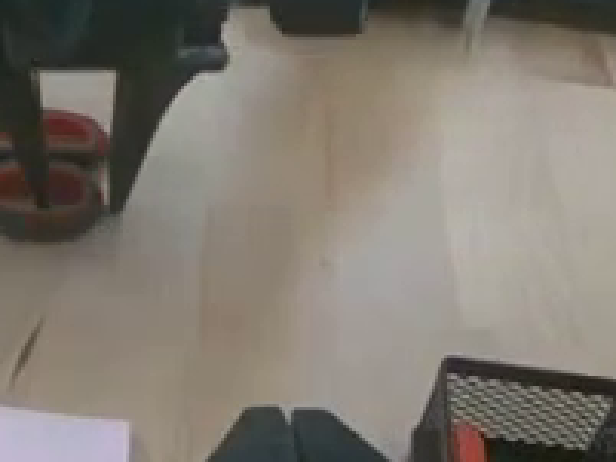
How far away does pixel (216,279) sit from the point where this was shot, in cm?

Approximately 35 centimeters.

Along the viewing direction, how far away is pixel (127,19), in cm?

Approximately 27 centimeters.

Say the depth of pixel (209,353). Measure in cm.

Approximately 32 centimeters.

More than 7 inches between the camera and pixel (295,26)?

Yes.

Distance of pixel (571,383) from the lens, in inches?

Approximately 12 inches.

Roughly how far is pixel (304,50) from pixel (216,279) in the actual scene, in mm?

Approximately 176 millimeters.

